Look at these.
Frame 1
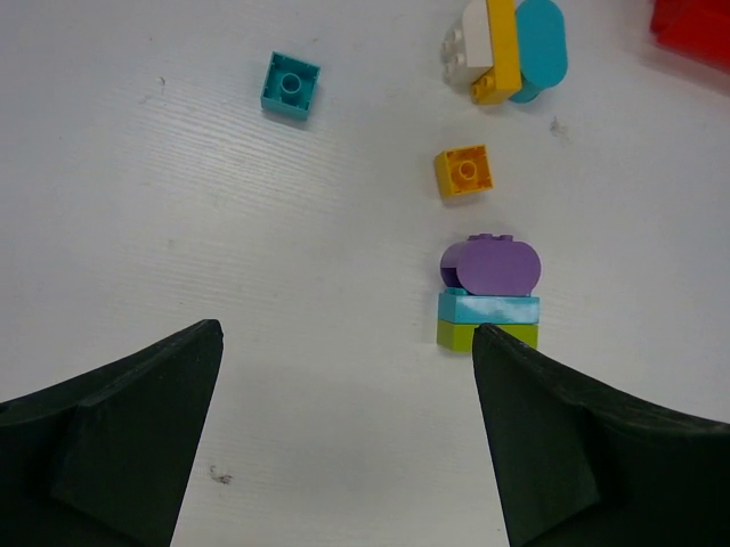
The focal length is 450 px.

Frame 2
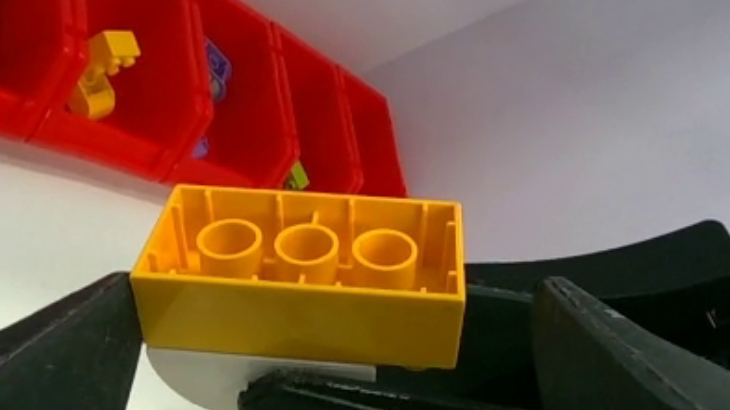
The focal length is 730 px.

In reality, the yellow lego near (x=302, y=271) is 3.2 cm wide.
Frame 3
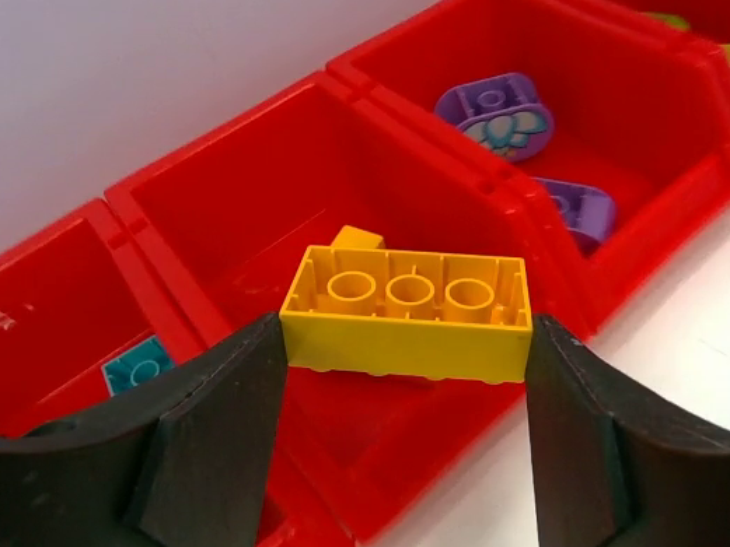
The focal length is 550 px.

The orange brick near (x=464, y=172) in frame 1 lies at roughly 32.0 cm from the camera.
